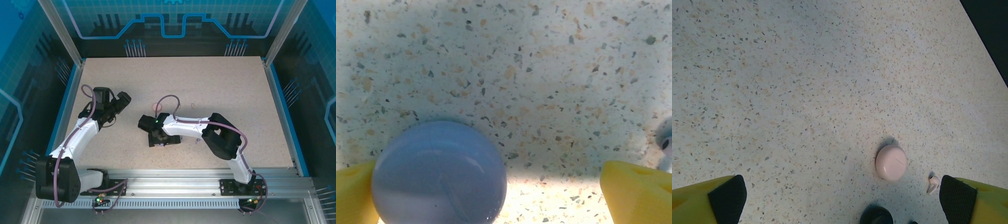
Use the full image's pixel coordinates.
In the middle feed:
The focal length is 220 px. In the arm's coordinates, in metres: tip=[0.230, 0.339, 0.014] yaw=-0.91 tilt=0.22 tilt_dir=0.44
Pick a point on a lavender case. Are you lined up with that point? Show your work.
Lavender case: at (439, 173)
Spot straight below the gripper: (494, 172)
Error right in the image ≈ -0.020 m
Error up in the image ≈ 0.008 m
Image right, in the arm's axes = (cos(yaw), sin(yaw)) = (cos(-0.91), sin(-0.91)) = (0.614, -0.790)
Image up, in the arm's axes = (-sin(yaw), cos(yaw)) = (0.790, 0.614)
Move = error right × image right + error up × image up = -0.020 × (0.614, -0.790) + 0.008 × (0.790, 0.614) = (-0.006, 0.021) m
Goal = tip + move = (0.230, 0.339) + (-0.006, 0.021) = (0.224, 0.360) m
Distance to move = √((-0.006)² + 0.021²) = 0.022 m
Lined up (within 0.02 m)? 0.022 ≥ 0.02, so no
